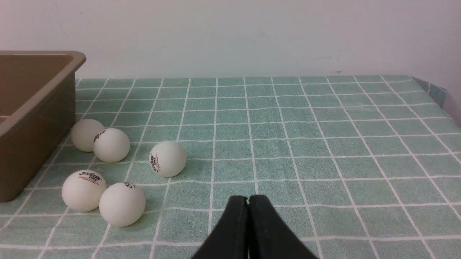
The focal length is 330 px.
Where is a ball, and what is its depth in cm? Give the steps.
Pixel: (84, 186)
Endpoints: (73, 209), (92, 171)
Size in the image = √((92 − 73)² + (209 − 171)²) = 42 px
Actual size ≈ 3.9 cm
Distance = focal length × actual size ÷ size in the image = 330 × 3.9 ÷ 42 = 30.6 cm
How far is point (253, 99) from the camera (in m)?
0.524
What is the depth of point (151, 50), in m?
0.556
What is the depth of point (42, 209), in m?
0.331
